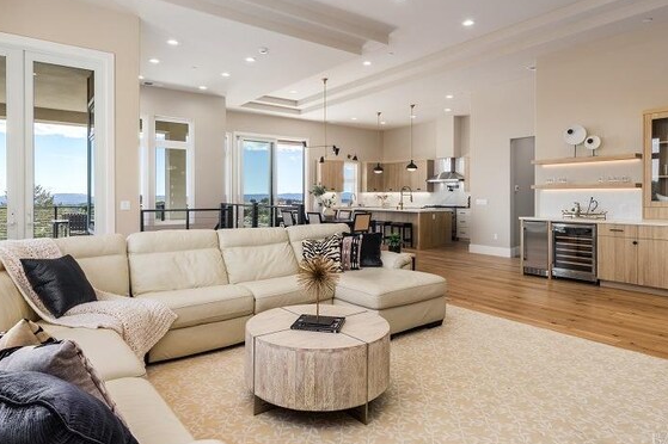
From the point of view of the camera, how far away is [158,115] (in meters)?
8.33

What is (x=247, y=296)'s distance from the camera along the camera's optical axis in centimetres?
350

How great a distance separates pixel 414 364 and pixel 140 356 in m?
1.86

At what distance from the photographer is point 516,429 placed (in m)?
2.23

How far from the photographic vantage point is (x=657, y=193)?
539cm

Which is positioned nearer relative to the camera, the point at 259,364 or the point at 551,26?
the point at 259,364

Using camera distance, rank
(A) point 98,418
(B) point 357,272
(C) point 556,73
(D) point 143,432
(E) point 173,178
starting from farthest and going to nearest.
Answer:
1. (E) point 173,178
2. (C) point 556,73
3. (B) point 357,272
4. (D) point 143,432
5. (A) point 98,418

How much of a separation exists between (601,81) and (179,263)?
19.8ft

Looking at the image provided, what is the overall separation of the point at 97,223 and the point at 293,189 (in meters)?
7.34

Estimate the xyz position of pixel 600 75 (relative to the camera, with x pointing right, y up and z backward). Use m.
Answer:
(3.78, 2.07, -5.98)

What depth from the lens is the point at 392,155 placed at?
13494 mm

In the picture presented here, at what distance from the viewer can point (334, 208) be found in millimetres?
12191

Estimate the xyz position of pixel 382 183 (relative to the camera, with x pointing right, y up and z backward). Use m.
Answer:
(1.54, 1.22, -13.47)

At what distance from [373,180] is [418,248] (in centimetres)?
442

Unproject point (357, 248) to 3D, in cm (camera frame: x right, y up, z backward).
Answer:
(25, -28, -442)

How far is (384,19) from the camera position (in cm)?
557

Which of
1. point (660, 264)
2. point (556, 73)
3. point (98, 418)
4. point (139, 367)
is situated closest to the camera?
point (98, 418)

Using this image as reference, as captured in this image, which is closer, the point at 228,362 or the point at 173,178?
the point at 228,362

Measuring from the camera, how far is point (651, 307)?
4.63 metres

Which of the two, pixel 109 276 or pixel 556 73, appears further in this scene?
pixel 556 73

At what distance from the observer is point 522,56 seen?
6.41m

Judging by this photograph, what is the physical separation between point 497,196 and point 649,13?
4.01 metres

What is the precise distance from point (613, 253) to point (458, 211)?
6056mm
